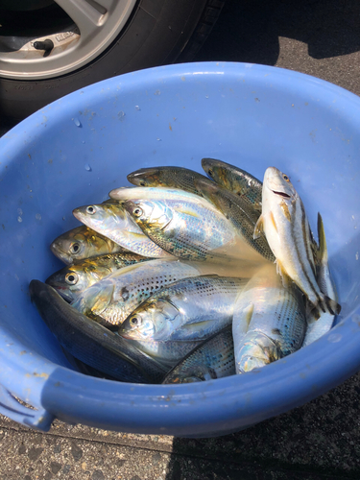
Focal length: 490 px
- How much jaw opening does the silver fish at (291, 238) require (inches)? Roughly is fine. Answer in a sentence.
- The silver fish at (291, 238) is approximately 2 in in width.
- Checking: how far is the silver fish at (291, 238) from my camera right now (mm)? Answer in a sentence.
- From the viewpoint of this photo, the silver fish at (291, 238) is 592 mm away.
